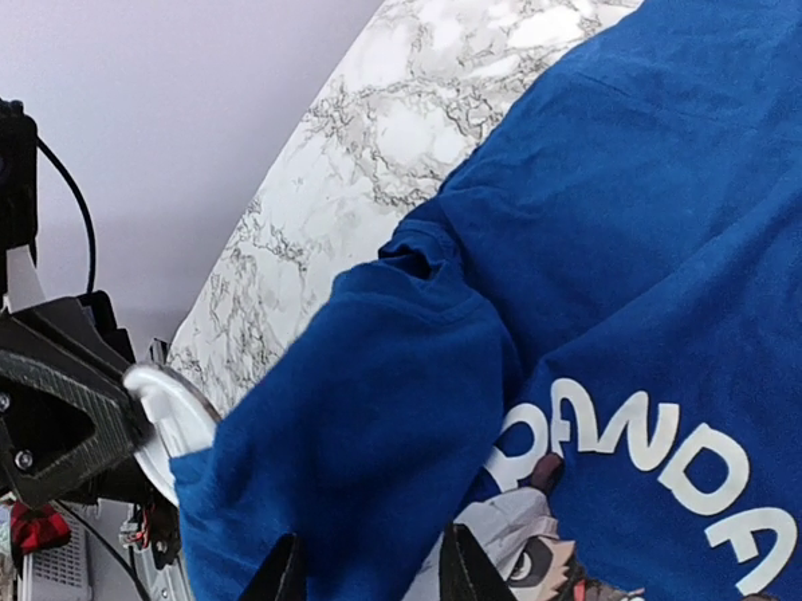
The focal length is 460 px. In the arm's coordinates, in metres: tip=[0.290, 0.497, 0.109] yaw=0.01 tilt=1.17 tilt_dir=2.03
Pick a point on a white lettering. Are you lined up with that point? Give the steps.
White lettering: at (704, 503)
Spot straight below the gripper: (546, 541)
Error right in the image ≈ 0.061 m
Error up in the image ≈ 0.001 m
Image right, in the arm's axes = (cos(yaw), sin(yaw)) = (cos(0.01), sin(0.01)) = (1.000, 0.010)
Image up, in the arm's axes = (-sin(yaw), cos(yaw)) = (-0.010, 1.000)
Move = error right · image right + error up · image up = 0.061 · (1.000, 0.010) + 0.001 · (-0.010, 1.000) = (0.061, 0.002) m
Target = tip + move = (0.290, 0.497) + (0.061, 0.002) = (0.351, 0.499) m
Distance to move = √(0.061² + 0.002²) = 0.061 m
Lined up (within 0.02 m)? 0.061 ≥ 0.02, so no
